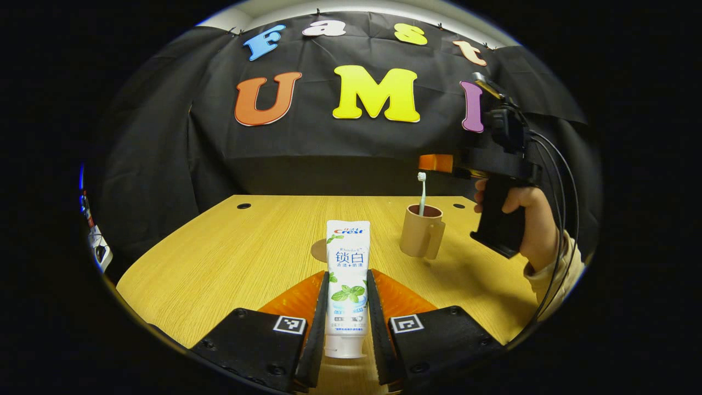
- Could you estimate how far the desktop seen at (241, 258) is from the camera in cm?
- Roughly 26.6 cm
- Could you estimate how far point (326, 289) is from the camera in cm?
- Roughly 11.3 cm
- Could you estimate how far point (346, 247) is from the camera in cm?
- Roughly 13.7 cm
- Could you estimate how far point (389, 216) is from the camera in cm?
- Roughly 49.1 cm
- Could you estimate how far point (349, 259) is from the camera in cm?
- Roughly 13.2 cm
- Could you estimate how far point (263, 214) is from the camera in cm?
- Roughly 47.1 cm
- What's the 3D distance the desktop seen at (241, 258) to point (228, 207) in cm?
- Roughly 33.8 cm
